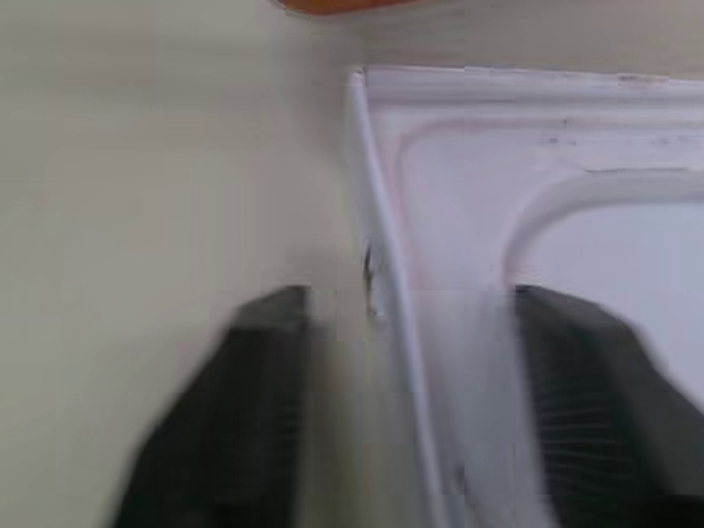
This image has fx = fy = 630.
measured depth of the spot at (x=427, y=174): 4.3 in
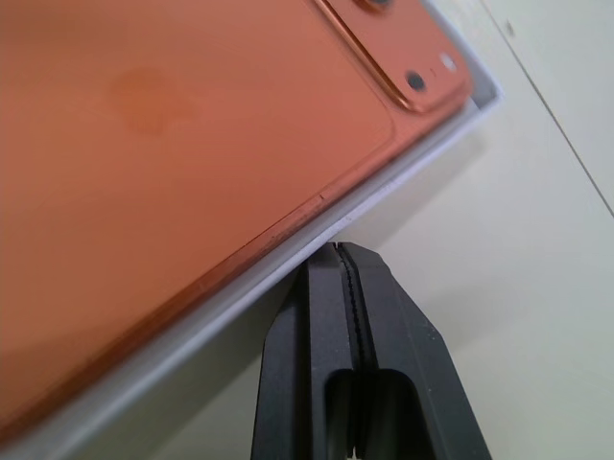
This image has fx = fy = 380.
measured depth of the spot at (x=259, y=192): 3.2 in
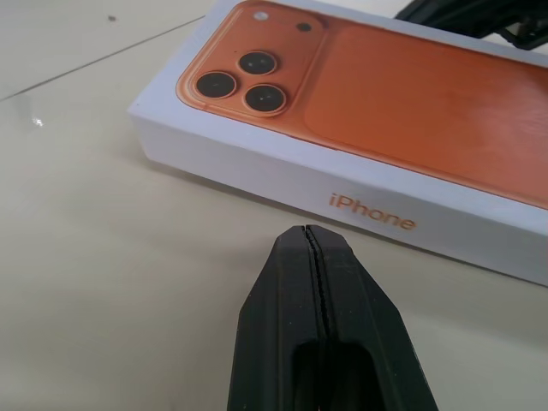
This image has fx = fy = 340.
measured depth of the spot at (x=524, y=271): 4.2 in
